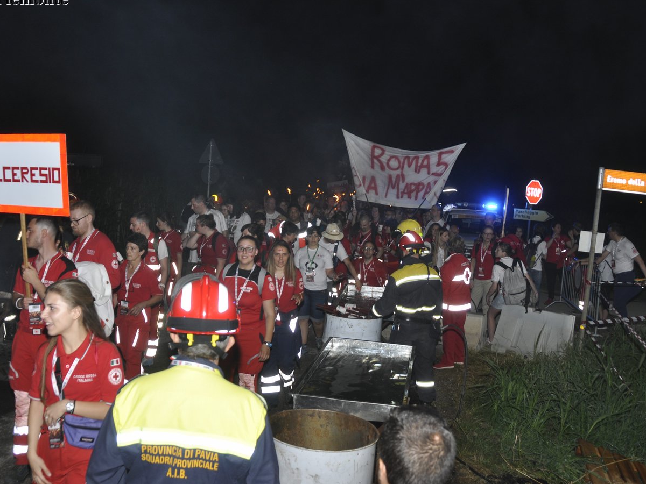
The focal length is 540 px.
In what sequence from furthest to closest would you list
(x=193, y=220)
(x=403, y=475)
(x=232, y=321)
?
(x=193, y=220), (x=232, y=321), (x=403, y=475)

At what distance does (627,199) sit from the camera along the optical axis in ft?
78.9

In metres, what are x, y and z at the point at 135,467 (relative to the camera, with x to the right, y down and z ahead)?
(-0.77, 0.93, 2.23)

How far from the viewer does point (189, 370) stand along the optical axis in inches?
89.7

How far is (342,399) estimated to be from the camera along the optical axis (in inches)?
163

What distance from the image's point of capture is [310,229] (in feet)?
28.8

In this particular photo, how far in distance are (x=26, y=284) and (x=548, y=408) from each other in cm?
549

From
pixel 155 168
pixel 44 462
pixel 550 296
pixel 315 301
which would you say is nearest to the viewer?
pixel 44 462

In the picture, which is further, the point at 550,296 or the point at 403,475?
the point at 550,296

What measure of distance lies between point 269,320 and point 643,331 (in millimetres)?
5697

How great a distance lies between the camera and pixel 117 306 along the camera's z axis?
6.61 meters

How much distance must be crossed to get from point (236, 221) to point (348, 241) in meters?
3.30

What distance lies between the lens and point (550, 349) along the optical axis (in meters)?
8.45

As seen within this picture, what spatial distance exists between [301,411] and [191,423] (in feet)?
5.78

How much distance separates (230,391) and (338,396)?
7.05 feet

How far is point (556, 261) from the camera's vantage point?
14071 millimetres

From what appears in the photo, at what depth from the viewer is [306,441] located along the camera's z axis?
3817 millimetres

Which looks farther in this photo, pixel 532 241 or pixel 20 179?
pixel 532 241

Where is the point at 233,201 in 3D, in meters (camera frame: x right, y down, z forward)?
(-3.17, -1.42, 19.18)

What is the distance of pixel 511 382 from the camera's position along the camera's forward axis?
6354 millimetres

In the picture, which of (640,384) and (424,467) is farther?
(640,384)

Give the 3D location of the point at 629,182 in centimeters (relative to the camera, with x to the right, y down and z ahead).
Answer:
(406, -80, 730)

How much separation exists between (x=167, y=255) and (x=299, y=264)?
2118 mm
